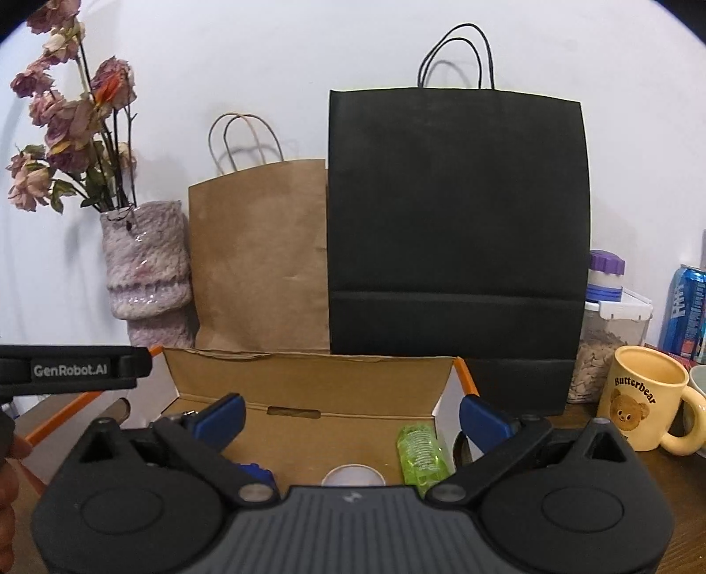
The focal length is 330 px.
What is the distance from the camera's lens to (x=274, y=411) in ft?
1.104

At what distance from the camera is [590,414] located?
0.940 feet

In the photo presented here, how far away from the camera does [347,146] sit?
0.899 ft

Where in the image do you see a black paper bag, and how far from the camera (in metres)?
[459,230], 0.276 metres

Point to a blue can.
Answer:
[686, 309]

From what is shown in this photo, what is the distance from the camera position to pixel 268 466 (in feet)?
0.848

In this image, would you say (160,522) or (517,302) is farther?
(517,302)

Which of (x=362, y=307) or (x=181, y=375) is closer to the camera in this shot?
(x=362, y=307)

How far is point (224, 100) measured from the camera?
373 mm

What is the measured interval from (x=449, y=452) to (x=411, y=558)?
21.3cm

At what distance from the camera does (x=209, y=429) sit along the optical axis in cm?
9.7

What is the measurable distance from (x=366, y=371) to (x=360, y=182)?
0.577 ft

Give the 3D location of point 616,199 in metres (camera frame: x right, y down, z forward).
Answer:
(0.359, -0.164, 0.320)

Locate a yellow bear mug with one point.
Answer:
(644, 406)

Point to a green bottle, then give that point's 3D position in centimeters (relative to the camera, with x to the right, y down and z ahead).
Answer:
(419, 455), at (4.7, 9.9, 22.2)

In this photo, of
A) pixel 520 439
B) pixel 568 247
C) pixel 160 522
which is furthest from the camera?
pixel 568 247

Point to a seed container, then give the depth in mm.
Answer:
(605,349), 282 mm

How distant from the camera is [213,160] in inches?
15.96

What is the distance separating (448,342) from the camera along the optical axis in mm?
306

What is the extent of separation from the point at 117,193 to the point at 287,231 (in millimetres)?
232

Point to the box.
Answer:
(309,380)

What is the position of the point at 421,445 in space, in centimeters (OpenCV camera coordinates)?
(5.1, 9.6, 23.4)

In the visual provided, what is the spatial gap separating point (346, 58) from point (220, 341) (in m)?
0.417
